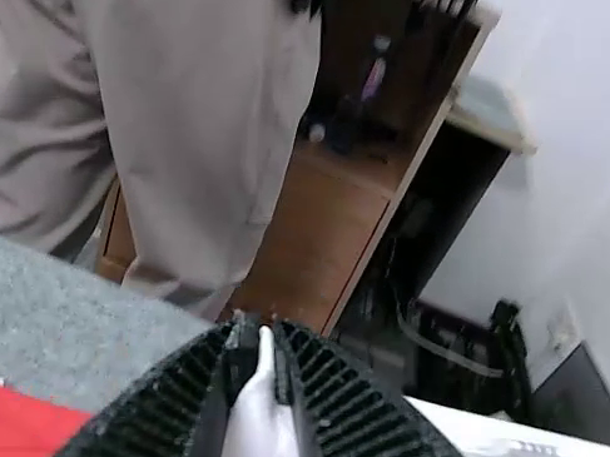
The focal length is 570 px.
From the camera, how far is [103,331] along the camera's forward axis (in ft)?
1.200

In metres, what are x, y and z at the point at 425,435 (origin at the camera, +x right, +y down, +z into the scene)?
(0.019, 0.032, 0.090)

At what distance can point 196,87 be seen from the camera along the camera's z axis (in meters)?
0.524

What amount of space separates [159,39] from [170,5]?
0.103 ft

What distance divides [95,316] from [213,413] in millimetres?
297

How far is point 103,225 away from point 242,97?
438 millimetres

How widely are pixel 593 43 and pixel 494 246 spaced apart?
46.5 centimetres

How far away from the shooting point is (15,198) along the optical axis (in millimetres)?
702

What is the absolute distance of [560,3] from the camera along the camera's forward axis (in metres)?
1.124

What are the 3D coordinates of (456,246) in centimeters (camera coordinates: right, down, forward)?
(35.5, 4.1, 135.0)

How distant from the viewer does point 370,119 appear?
93.0 cm

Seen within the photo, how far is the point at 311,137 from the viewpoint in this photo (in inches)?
34.53

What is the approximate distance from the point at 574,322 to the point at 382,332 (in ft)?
1.332

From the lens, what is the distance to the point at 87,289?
39.2cm

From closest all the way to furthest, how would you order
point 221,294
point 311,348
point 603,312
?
point 311,348 → point 221,294 → point 603,312

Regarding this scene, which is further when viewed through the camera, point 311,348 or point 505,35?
point 505,35

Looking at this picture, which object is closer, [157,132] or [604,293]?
[157,132]

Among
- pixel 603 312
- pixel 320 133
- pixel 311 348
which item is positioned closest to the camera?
pixel 311 348

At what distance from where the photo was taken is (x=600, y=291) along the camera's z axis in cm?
112.3

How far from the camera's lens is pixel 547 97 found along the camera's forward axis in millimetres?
1185

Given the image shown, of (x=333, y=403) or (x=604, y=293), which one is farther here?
(x=604, y=293)

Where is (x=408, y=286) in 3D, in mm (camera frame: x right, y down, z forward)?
(261, 145, 1441)

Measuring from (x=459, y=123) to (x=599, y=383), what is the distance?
536 mm
